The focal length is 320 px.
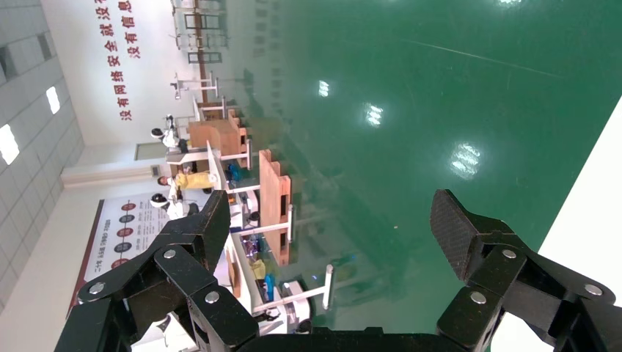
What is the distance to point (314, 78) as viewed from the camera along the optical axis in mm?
722

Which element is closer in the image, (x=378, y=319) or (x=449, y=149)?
(x=449, y=149)

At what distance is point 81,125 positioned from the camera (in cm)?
456.4

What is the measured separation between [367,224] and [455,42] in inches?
13.74

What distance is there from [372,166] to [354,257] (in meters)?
0.226

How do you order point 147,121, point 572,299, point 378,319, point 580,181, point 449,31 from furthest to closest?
point 147,121 → point 378,319 → point 449,31 → point 580,181 → point 572,299

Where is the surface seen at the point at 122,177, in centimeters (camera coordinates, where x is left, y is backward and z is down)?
(282.2, -472.0, -4.2)

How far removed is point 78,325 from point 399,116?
44.9 centimetres

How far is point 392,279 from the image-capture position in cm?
55.7

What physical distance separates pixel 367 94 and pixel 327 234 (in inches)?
15.17

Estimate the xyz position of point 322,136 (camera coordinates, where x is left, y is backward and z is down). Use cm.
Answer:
(-2.4, -73.1, -10.0)

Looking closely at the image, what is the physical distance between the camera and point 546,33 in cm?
26.9

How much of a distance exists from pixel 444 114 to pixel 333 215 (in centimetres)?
41.0

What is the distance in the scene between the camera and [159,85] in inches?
187.81

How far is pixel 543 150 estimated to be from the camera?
0.942 ft

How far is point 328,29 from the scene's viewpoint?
624 millimetres

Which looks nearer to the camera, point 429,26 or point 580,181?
point 580,181

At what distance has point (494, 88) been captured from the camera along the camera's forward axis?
0.320 meters

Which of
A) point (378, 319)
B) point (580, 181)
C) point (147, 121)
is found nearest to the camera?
point (580, 181)

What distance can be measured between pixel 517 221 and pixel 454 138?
0.375ft

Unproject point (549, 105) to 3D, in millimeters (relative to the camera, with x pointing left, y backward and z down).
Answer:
(-208, -277, -65)

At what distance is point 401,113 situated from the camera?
460 millimetres

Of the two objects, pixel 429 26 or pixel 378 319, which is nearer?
pixel 429 26
